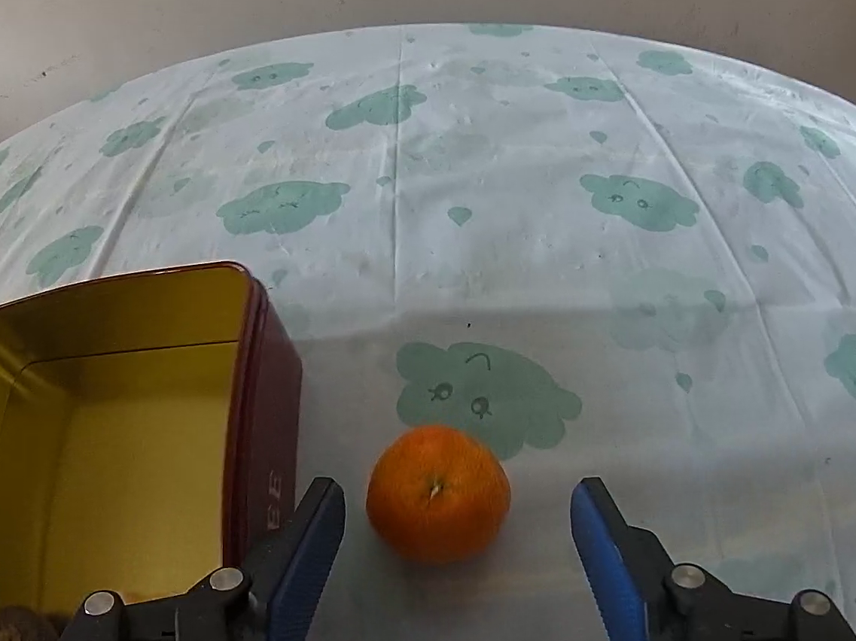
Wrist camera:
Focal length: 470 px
From the camera's viewpoint, the farther of the mandarin orange @ (437, 503) and the open tin @ (86, 323) is the open tin.
The real-world width of the mandarin orange @ (437, 503) is close to 39 mm.
